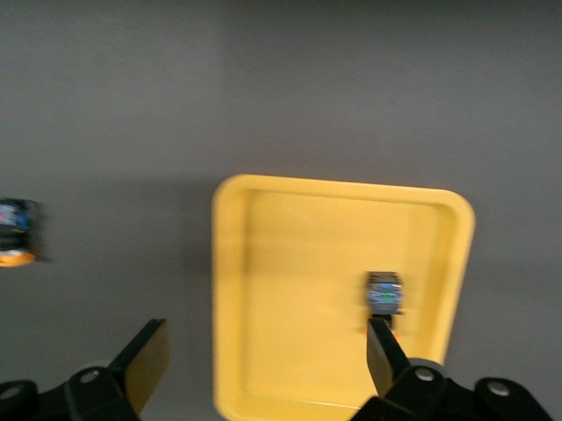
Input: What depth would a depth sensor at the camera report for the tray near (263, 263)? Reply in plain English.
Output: The depth is 40 cm.
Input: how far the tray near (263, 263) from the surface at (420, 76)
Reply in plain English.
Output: Around 26 cm, point to point.
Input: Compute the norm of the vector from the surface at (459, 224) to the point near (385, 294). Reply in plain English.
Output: approx 11 cm
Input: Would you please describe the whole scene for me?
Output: A shallow yellow tray rests on a plain grey surface, with a small dark item inside it towards the right. Another small dark item with an orange end lies outside the tray on the left. Two black gripper fingers reach in from the bottom of the view.
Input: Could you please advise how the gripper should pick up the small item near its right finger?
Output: Please line the item up between the two fingers, close them gently around its sides, and lift it straight up.
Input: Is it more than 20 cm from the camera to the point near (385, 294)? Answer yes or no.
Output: Yes
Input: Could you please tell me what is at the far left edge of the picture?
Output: It is a small, dark object with a blue patch and an orange end, partly cut off by the edge of the photo.
